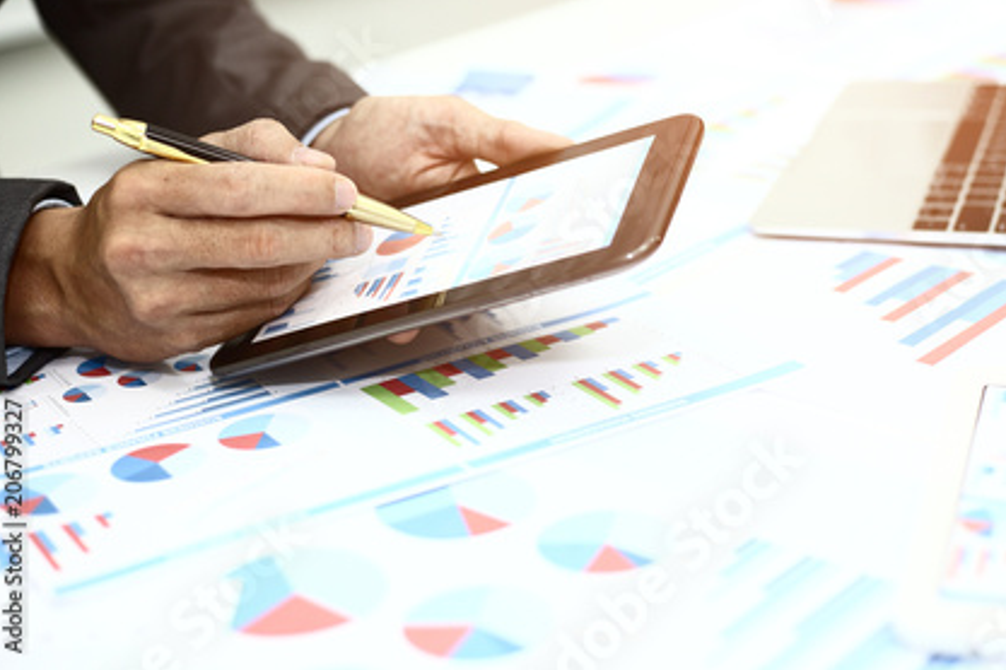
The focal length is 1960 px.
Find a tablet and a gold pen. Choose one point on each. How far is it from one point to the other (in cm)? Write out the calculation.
Tablet: at (488, 242), depth ≈ 74.1 cm
Gold pen: at (215, 153), depth ≈ 74.6 cm
Difference across the image ≈ 10.9 cm
Depth difference = 74.6 - 74.1 = 0.5 cm
Distance = √(difference across the image² + depth difference²) = √(10.9² + 0.5²) = 10.9 cm
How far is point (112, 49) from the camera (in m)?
1.114
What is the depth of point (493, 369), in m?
0.745
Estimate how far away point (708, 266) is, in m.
0.817
